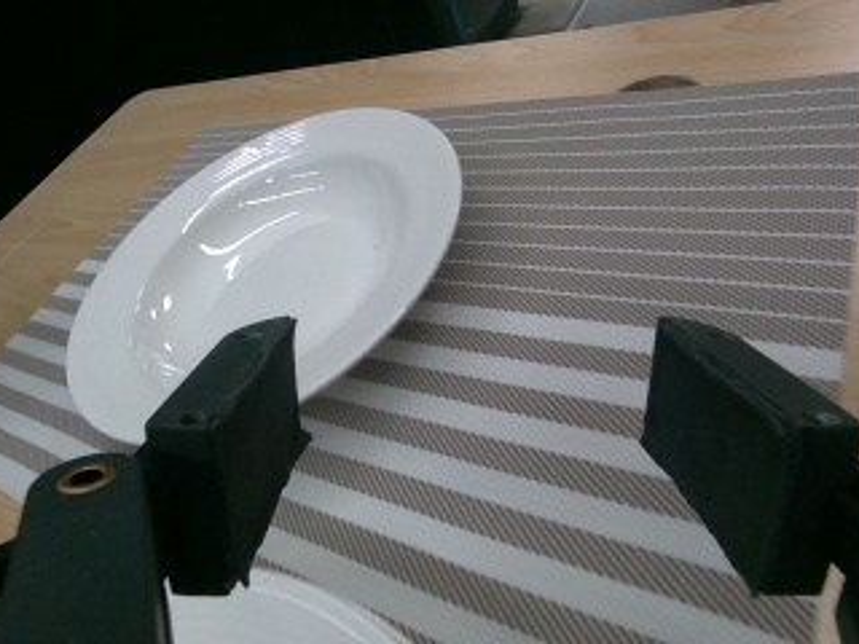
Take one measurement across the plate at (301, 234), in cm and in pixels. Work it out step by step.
Actual span ≈ 20.5 cm
Edge pixels: (79, 409), (450, 144)
Apparent span = sqrt((450 - 79)^2 + (409 - 144)^2) = 456 px
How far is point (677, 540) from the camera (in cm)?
16.9
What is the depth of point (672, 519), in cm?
17.4
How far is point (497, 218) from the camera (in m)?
0.285
